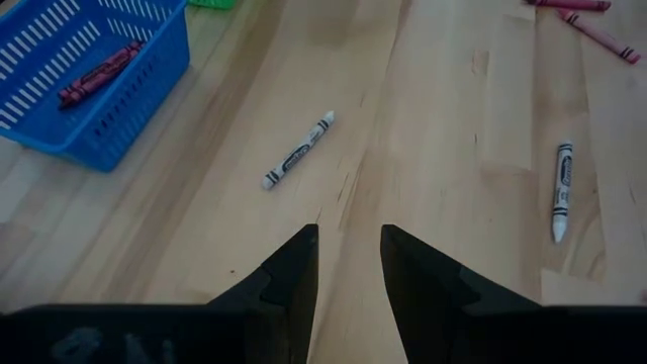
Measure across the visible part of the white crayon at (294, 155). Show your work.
Actual span ≈ 8.3 cm
Opposite edges: (264, 187), (334, 115)
Apparent span = sqrt((334 - 264)^2 + (187 - 115)^2) = 100 px
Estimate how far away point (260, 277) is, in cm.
6.8
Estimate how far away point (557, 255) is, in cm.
23.1
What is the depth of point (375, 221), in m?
0.237
